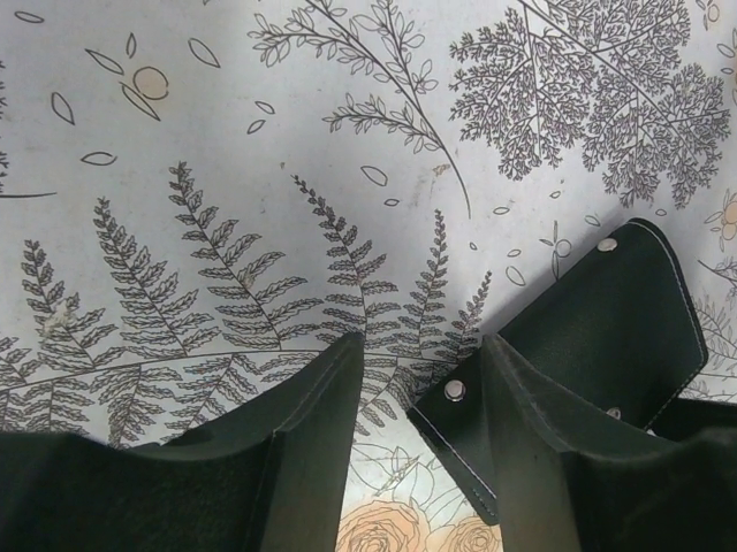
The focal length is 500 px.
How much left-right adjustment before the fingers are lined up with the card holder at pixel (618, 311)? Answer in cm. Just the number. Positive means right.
+6.7
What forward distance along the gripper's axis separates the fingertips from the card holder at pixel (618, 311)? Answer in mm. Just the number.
19
